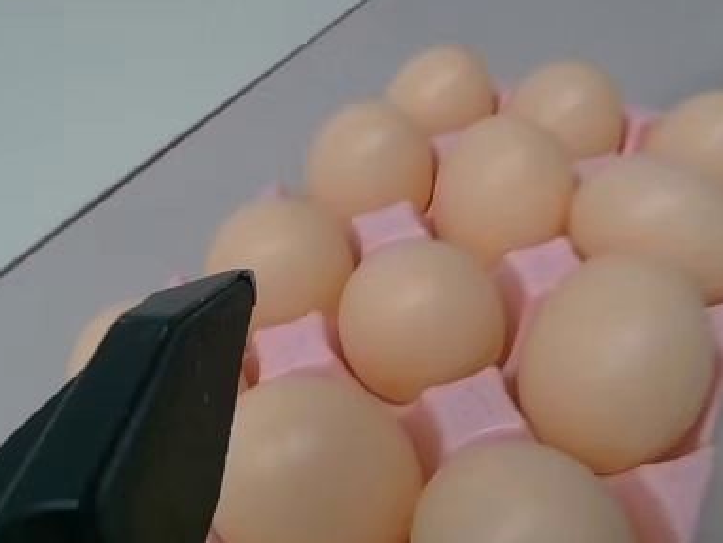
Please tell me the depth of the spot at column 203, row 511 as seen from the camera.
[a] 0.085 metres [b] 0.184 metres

[a] 0.085 metres

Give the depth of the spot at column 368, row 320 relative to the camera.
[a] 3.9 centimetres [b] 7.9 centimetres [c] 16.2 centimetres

[c] 16.2 centimetres

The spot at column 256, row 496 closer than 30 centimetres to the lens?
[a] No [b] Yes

[b] Yes

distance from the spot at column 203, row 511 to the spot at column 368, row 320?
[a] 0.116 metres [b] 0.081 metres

[b] 0.081 metres

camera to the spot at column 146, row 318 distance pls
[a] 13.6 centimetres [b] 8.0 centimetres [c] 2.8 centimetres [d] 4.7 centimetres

[b] 8.0 centimetres

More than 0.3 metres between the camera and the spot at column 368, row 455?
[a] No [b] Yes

[a] No

